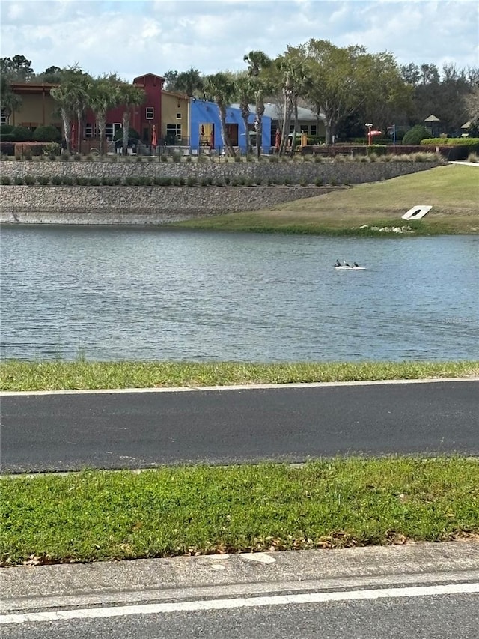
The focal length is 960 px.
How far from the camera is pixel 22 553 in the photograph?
5.82 metres

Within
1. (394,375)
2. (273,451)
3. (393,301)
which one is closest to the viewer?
(273,451)

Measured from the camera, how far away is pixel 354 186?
68250mm

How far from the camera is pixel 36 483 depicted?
23.5 ft

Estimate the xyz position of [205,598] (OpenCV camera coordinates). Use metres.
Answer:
(-0.19, 1.58, 5.45)

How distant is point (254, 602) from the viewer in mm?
5383

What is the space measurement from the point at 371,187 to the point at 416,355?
47968mm

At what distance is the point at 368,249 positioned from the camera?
157ft

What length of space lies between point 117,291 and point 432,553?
1033 inches

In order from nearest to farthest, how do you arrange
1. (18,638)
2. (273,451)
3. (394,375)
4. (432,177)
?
(18,638) → (273,451) → (394,375) → (432,177)

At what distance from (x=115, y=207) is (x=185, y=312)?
43.9 meters

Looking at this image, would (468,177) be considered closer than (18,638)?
No

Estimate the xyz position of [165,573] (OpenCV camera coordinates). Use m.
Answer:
(-0.44, 1.52, 5.72)

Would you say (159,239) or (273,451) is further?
(159,239)

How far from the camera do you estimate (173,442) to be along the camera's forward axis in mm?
8750

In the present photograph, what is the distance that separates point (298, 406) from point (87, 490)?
12.5ft

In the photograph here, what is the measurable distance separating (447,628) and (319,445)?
12.1ft

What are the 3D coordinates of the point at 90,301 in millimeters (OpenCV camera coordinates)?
(-4441, -537, 28625)

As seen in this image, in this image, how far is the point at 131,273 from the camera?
124 feet

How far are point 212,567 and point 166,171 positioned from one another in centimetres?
6589

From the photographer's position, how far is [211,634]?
16.4 ft

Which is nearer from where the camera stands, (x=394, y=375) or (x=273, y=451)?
(x=273, y=451)

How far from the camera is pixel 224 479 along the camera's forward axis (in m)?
7.23
